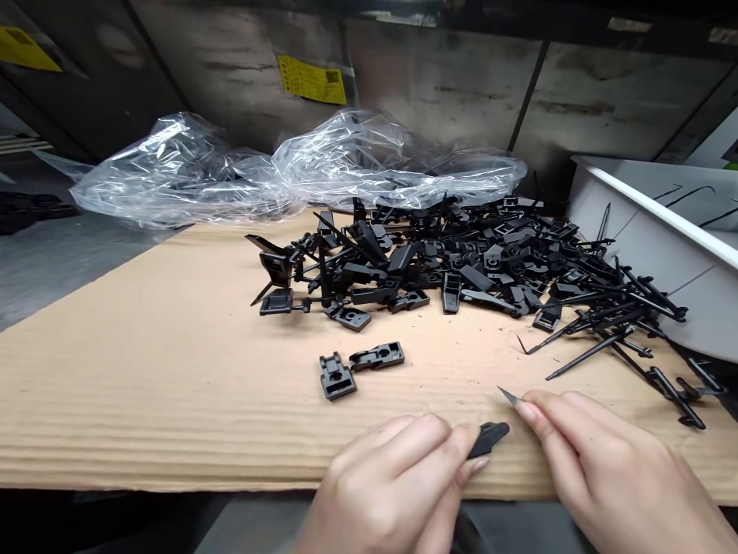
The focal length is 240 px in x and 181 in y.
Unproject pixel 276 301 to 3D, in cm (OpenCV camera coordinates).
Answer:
(-6.9, 2.6, 22.6)

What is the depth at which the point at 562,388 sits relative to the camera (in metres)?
0.152

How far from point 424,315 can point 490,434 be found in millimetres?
124

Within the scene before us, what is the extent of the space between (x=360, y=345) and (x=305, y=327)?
55 millimetres

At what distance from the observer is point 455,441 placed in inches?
4.72

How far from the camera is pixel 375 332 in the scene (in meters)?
0.221

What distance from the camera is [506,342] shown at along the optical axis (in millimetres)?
191

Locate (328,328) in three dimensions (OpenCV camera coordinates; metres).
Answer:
(-0.032, 0.060, 0.232)

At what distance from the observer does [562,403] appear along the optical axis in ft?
0.379

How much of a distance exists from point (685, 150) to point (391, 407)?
66.8 centimetres

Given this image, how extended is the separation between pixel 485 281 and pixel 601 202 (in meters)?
0.260

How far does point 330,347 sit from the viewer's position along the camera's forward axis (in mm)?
216

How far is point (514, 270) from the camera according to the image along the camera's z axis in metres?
0.222

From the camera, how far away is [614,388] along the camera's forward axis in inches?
5.70

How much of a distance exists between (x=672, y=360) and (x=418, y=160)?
48.2cm

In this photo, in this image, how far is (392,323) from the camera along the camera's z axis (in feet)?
0.745

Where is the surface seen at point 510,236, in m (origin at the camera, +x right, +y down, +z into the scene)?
(0.168, -0.064, 0.259)
